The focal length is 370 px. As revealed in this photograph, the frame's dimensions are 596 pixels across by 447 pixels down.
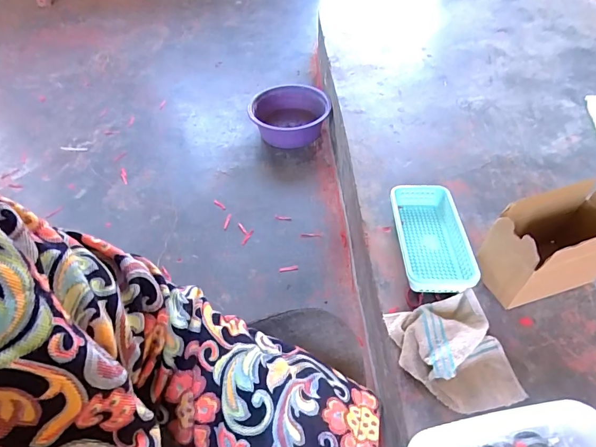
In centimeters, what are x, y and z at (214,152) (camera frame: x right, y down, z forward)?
(-30.9, -26.0, 136.6)

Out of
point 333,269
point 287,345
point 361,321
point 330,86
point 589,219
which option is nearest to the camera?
point 287,345

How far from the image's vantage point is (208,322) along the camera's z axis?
1.066 ft

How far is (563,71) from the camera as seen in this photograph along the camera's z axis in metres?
1.261

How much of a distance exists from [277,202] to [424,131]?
475 millimetres

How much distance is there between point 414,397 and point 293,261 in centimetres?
48.9

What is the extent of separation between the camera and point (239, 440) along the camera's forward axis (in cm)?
28.8

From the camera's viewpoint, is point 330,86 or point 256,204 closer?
point 256,204

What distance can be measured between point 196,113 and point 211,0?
4.654 ft

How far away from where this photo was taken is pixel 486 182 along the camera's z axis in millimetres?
940

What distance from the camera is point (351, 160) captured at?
1.007m

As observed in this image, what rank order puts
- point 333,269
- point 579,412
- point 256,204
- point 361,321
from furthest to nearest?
point 256,204, point 333,269, point 361,321, point 579,412

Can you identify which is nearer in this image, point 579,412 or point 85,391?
point 85,391

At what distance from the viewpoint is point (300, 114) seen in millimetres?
1449

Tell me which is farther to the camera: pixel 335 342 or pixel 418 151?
pixel 418 151

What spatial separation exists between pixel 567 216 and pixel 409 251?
28.9cm

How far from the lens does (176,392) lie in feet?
0.983

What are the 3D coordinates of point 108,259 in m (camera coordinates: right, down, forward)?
(-0.147, 0.028, 0.284)

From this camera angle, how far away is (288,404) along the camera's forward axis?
29.1 centimetres

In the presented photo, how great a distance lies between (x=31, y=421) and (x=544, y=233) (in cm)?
81.6

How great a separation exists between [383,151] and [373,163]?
0.069m

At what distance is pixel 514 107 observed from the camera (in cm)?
112.4

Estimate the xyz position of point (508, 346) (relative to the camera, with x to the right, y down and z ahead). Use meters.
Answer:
(0.372, 0.217, 0.677)
